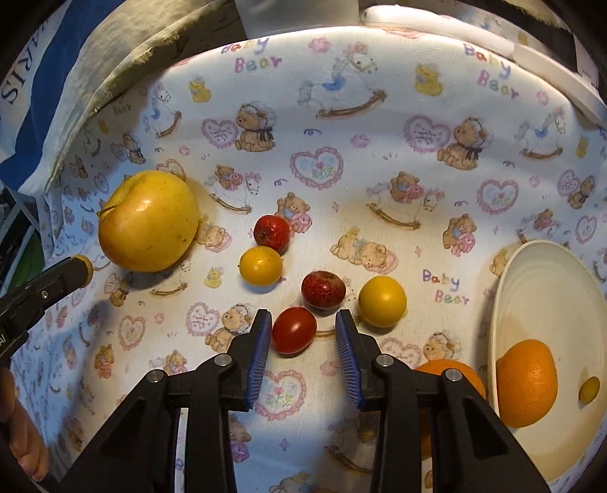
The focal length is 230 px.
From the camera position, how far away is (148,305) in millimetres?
159

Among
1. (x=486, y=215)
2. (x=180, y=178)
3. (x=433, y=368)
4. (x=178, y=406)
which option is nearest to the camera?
(x=178, y=406)

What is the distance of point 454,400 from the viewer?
50mm

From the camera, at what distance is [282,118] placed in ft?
0.391

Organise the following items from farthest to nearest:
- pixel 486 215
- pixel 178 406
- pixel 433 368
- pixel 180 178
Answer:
pixel 180 178
pixel 486 215
pixel 433 368
pixel 178 406

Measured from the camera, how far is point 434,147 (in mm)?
110

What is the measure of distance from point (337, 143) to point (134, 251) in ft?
0.496

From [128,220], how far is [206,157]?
0.074m

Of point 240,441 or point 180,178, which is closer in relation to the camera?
point 240,441

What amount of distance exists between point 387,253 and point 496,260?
0.096 m

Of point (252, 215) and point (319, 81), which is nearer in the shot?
point (319, 81)

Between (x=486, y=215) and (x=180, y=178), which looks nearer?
(x=486, y=215)

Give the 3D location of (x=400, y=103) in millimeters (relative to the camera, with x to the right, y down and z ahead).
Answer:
(50, -80, 95)

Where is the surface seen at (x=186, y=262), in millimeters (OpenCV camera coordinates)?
(-100, 6, 180)

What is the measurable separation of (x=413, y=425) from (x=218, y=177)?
19.1cm

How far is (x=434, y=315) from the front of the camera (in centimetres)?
13.0

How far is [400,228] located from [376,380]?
0.119 meters

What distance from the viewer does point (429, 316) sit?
5.11 inches

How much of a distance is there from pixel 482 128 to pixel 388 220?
0.309 feet

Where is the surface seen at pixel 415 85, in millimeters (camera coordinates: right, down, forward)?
(57, -86, 84)

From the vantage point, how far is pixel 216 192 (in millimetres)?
183

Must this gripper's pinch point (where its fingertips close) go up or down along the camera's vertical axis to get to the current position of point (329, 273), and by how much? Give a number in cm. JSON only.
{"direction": "up", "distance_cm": 2.6}

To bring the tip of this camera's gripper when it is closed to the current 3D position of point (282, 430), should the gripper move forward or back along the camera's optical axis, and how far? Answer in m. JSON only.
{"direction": "back", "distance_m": 0.028}

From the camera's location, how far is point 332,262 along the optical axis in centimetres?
16.4

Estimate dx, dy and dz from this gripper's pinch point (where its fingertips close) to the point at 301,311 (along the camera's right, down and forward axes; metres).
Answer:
(-0.002, -0.006, -0.002)

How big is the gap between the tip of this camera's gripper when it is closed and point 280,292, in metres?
0.032

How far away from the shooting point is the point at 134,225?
12.4cm
